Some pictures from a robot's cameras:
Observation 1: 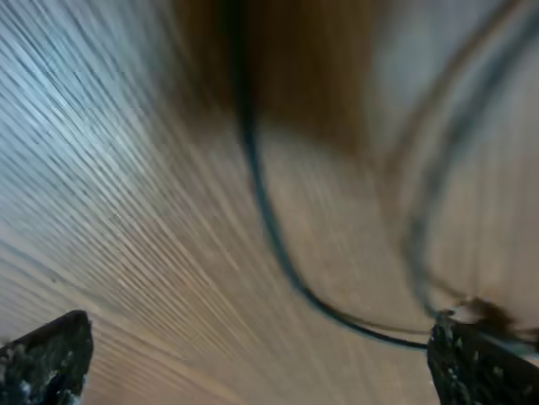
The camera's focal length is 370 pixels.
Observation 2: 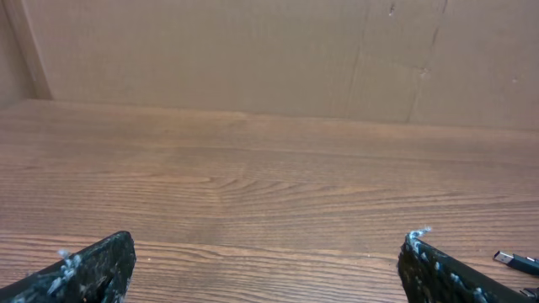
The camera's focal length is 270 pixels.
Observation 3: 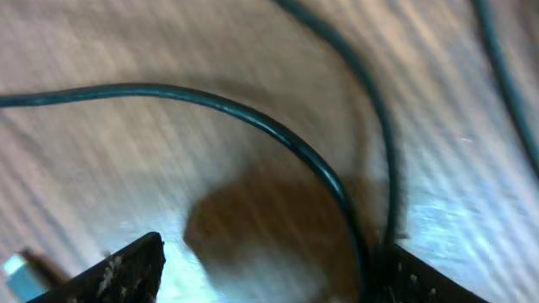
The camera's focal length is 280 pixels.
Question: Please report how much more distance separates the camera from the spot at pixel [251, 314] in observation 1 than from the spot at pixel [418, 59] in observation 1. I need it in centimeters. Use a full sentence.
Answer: From the camera, the spot at pixel [251, 314] in observation 1 is more distant than the spot at pixel [418, 59] in observation 1 by 8.4 centimeters.

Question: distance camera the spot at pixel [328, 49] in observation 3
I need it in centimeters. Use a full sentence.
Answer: Measured from the camera, the spot at pixel [328, 49] in observation 3 is 9.8 centimeters away.

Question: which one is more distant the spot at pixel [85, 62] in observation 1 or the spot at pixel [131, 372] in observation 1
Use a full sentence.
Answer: Between the spot at pixel [85, 62] in observation 1 and the spot at pixel [131, 372] in observation 1, the greater distance from the camera belongs to the spot at pixel [131, 372] in observation 1.

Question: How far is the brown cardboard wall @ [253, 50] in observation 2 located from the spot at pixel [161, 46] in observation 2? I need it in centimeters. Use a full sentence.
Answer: The distance separating the brown cardboard wall @ [253, 50] in observation 2 and the spot at pixel [161, 46] in observation 2 is roughly 18.8 centimeters.

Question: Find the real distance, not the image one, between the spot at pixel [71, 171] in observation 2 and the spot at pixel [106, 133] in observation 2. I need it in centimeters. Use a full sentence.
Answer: The distance from the spot at pixel [71, 171] in observation 2 to the spot at pixel [106, 133] in observation 2 is 12.1 centimeters.

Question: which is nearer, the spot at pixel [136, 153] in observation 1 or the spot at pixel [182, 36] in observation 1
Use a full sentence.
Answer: Looking at the spot at pixel [136, 153] in observation 1 and the spot at pixel [182, 36] in observation 1, the camera sits closer to the spot at pixel [182, 36] in observation 1.

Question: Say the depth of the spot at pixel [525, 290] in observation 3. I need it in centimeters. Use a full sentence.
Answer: The spot at pixel [525, 290] in observation 3 lies at roughly 9.1 centimeters from the camera.

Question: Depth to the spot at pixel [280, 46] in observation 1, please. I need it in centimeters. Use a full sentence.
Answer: The camera is separated from the spot at pixel [280, 46] in observation 1 by 8.2 centimeters.

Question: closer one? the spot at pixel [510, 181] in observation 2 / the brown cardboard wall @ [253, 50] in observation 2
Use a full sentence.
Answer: Out of the spot at pixel [510, 181] in observation 2 and the brown cardboard wall @ [253, 50] in observation 2, closest to the camera is the spot at pixel [510, 181] in observation 2.

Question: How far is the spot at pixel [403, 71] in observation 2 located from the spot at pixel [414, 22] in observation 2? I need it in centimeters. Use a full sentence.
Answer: As the crow flies, the spot at pixel [403, 71] in observation 2 to the spot at pixel [414, 22] in observation 2 is 9.3 centimeters.

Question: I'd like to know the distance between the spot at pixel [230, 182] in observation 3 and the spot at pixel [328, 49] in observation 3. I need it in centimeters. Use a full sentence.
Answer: Measured point to point, the spot at pixel [230, 182] in observation 3 and the spot at pixel [328, 49] in observation 3 are 6.0 centimeters apart.

